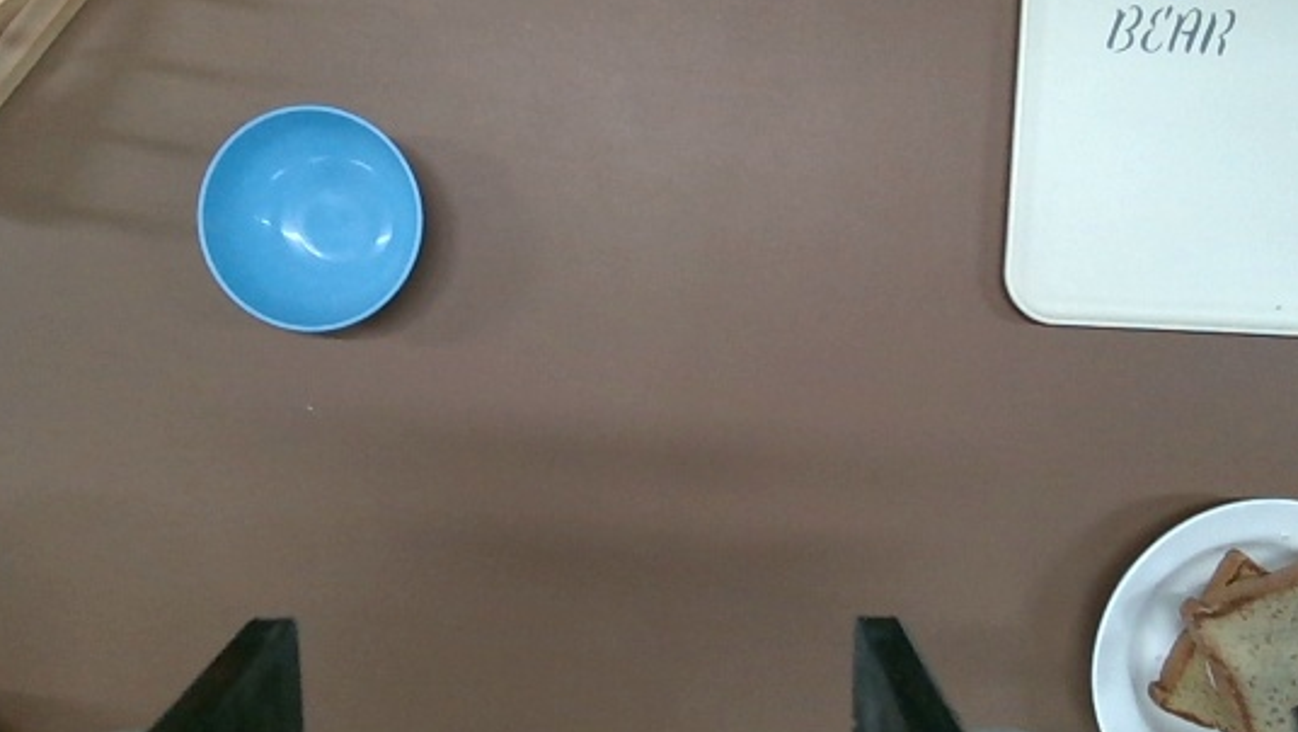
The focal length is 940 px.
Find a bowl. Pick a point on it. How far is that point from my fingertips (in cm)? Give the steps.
Where the fingertips would meet: at (581, 637), depth ≈ 16.4 cm
Bowl: at (311, 199), depth ≈ 59.2 cm
Ahead = object depth − fingertip depth = 59.2 − 16.4 = 42.8 cm
Right of the fingertips ≈ -19.7 cm
Down from the fingertips ≈ -11.4 cm
Straight-line distance = √(ahead² + right² + down²) = √(42.8² + (-19.7)² + (-11.4)²) = 48.5 cm
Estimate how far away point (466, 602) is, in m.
0.618
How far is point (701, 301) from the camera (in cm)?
61.1
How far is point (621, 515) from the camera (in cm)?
61.6
